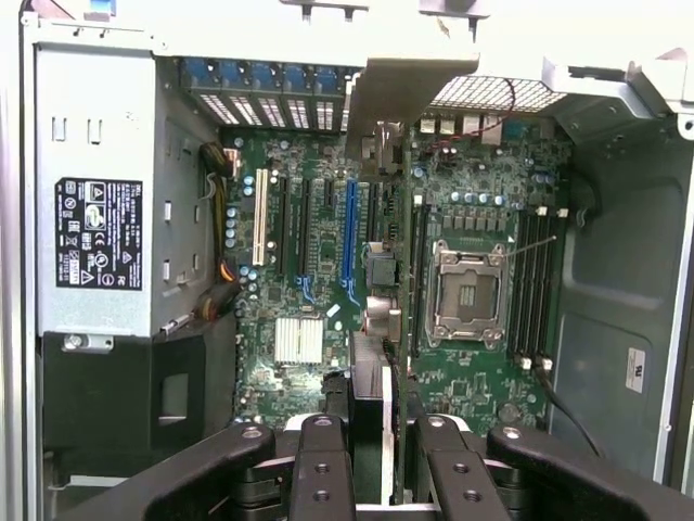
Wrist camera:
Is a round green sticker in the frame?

nope

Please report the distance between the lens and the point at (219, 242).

38.8 cm

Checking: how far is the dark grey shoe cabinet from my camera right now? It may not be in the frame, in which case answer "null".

null

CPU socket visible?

yep

